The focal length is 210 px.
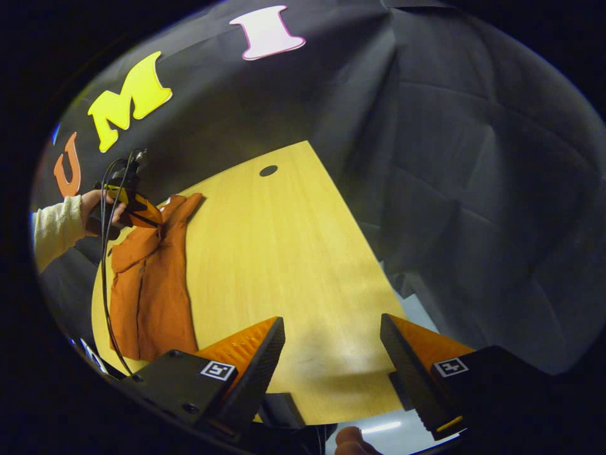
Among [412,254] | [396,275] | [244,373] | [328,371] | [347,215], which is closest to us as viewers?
[244,373]

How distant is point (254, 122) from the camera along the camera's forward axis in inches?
21.43

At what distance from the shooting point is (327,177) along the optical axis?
46.2cm

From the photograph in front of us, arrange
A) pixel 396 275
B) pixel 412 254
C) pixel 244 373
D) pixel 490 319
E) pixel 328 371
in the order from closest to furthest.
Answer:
pixel 244 373, pixel 328 371, pixel 490 319, pixel 412 254, pixel 396 275

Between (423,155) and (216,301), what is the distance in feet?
2.212

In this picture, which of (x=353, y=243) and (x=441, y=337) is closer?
(x=441, y=337)

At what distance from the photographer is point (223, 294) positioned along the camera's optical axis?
31.8cm

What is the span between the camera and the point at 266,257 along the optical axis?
347mm

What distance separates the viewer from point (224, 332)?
0.869ft

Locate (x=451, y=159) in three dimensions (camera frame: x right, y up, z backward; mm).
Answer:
(392, 216, -415)

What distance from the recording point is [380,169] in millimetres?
688

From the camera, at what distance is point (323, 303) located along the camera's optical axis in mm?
258

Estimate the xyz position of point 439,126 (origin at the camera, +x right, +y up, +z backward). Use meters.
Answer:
(0.360, 0.323, -0.401)

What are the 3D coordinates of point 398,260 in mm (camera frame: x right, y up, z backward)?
(443, -173, -863)

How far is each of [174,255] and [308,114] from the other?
23.33 inches

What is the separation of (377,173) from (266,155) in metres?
0.410

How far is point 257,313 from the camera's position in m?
0.276

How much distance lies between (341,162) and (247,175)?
33.4 centimetres

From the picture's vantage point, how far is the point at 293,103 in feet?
1.692

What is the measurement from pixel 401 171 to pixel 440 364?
27.43 inches

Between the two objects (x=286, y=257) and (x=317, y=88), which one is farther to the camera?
(x=317, y=88)

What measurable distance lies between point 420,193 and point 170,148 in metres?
0.836

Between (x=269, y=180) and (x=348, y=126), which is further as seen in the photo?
(x=348, y=126)
